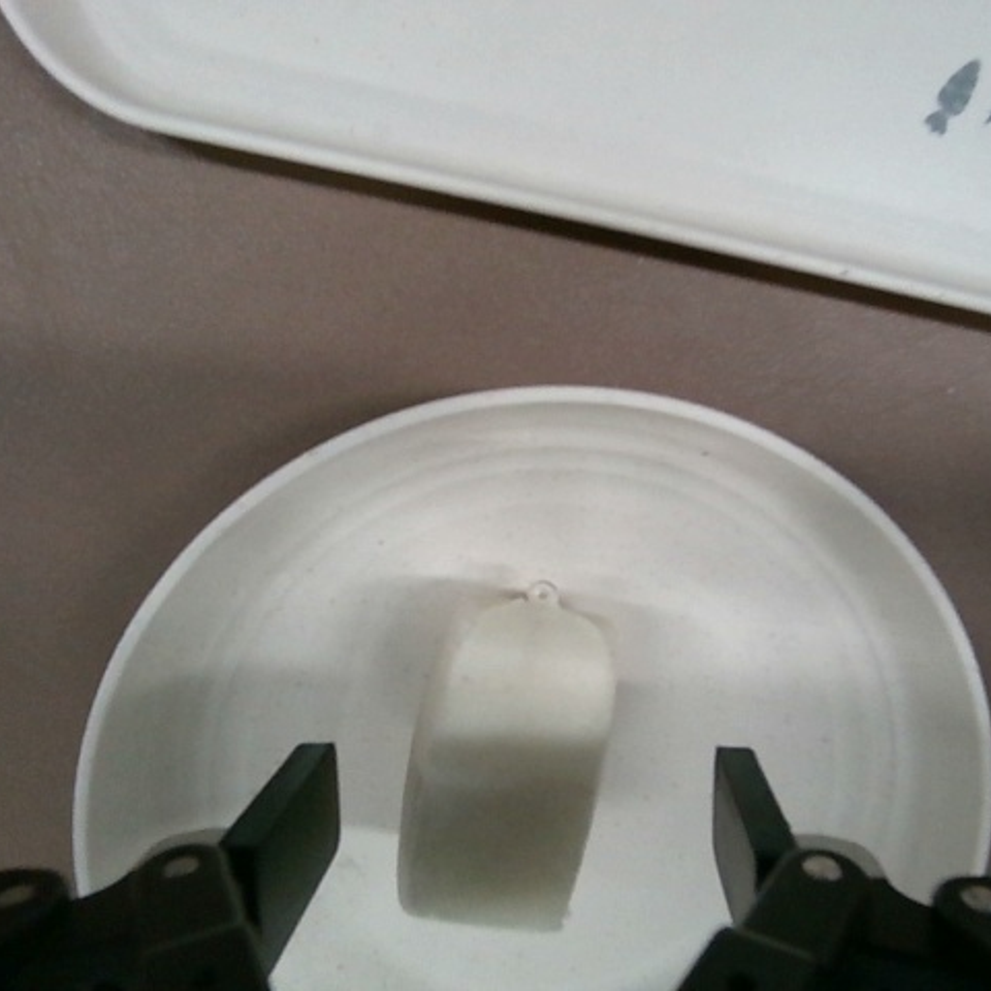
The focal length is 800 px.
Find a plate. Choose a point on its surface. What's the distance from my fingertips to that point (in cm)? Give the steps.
Where the fingertips would meet: at (524, 806), depth ~ 16.4 cm
Plate: at (771, 618), depth ~ 18.3 cm
Forward = object depth - fingertip depth = 18.3 - 16.4 = 1.9 cm
Right of the fingertips ~ 5.5 cm
Down from the fingertips ~ -3.6 cm
Distance = sqrt(forward**2 + right**2 + down**2) = sqrt(1.9**2 + 5.5**2 + (-3.6)**2) = 6.8 cm
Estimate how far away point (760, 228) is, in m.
0.170
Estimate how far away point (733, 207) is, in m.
0.169
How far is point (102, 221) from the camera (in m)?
0.159
